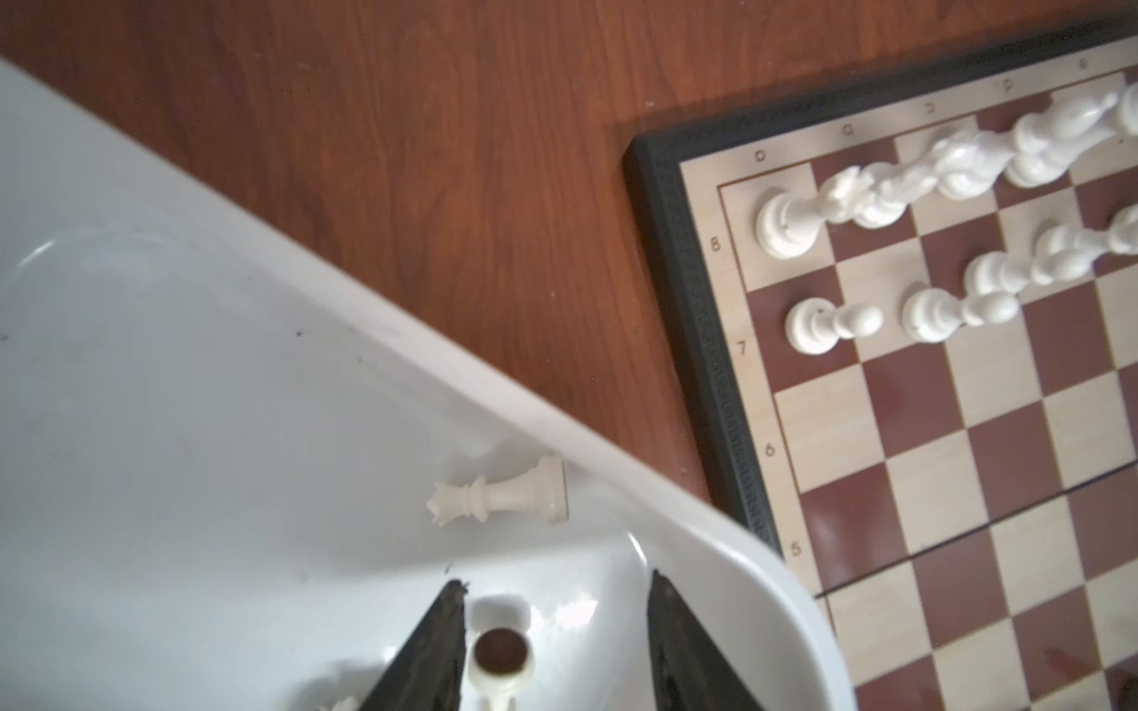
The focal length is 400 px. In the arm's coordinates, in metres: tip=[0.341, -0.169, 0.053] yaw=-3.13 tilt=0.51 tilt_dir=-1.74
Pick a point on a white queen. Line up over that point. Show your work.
White queen: at (498, 498)
Spot straight below the gripper: (544, 540)
Gap right in the image ≈ -0.014 m
Gap up in the image ≈ 0.016 m
Image right, in the arm's axes = (cos(yaw), sin(yaw)) = (cos(-3.13), sin(-3.13)) = (-1.000, -0.012)
Image up, in the arm's axes = (-sin(yaw), cos(yaw)) = (0.012, -1.000)
Move = gap right × image right + gap up × image up = -0.014 × (-1.000, -0.012) + 0.016 × (0.012, -1.000) = (0.014, -0.016) m
New position = tip + move = (0.341, -0.169) + (0.014, -0.016) = (0.355, -0.185) m
Distance to move = √(0.014² + (-0.016)²) = 0.021 m
Lined up to begin with (within 0.02 m)? 0.021 ≥ 0.02, so no
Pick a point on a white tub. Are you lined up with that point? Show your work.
White tub: at (184, 431)
Spot straight below the gripper: (544, 540)
Gap right in the image ≈ -0.110 m
Gap up in the image ≈ 0.035 m
Image right, in the arm's axes = (cos(yaw), sin(yaw)) = (cos(-3.13), sin(-3.13)) = (-1.000, -0.012)
Image up, in the arm's axes = (-sin(yaw), cos(yaw)) = (0.012, -1.000)
Move = gap right × image right + gap up × image up = -0.110 × (-1.000, -0.012) + 0.035 × (0.012, -1.000) = (0.110, -0.034) m
New position = tip + move = (0.341, -0.169) + (0.110, -0.034) = (0.451, -0.203) m
Distance to move = √(0.110² + (-0.034)²) = 0.115 m
Lined up (within 0.02 m)? 0.115 ≥ 0.02, so no
